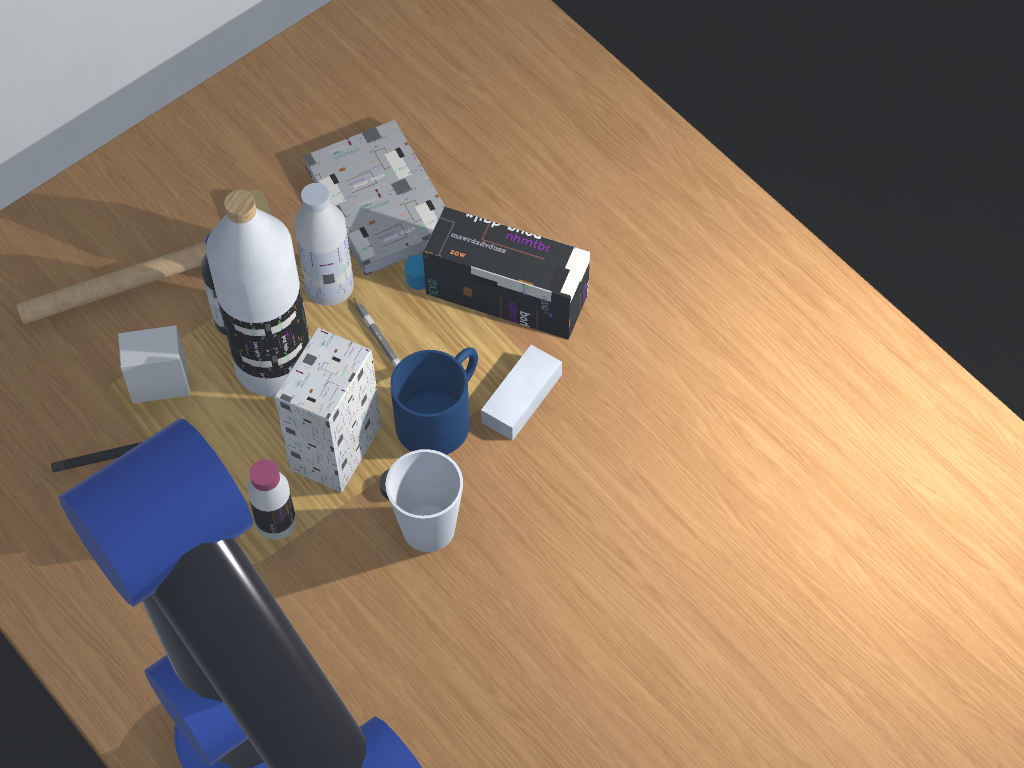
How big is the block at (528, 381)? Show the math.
Actual size ≈ 10.6 cm
Opposite edges: (493, 429), (549, 355)
Apparent size = √((549 − 493)² + (429 − 355)²) = 93 px
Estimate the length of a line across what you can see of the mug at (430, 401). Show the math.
Actual size ≈ 10.7 cm
Opposite edges: (427, 448), (435, 350)
Apparent size = √((435 − 427)² + (448 − 350)²) = 98 px
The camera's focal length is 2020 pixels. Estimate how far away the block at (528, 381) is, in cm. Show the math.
Distance from the camera = focal length × actual size ÷ apparent size = 2020 × 10.6 ÷ 93 = 230.2 cm
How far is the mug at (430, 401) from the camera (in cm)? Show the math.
Distance from the camera = focal length × actual size ÷ apparent size = 2020 × 10.7 ÷ 98 = 220.6 cm
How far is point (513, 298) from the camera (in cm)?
225.0
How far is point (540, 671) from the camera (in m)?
2.082
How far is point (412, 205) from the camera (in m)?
2.350
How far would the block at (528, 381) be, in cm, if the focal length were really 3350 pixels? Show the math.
Distance from the camera = focal length × actual size ÷ apparent size = 3350 × 10.6 ÷ 93 = 381.8 cm
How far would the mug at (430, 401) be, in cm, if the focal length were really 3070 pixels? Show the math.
Distance from the camera = focal length × actual size ÷ apparent size = 3070 × 10.7 ÷ 98 = 335.2 cm
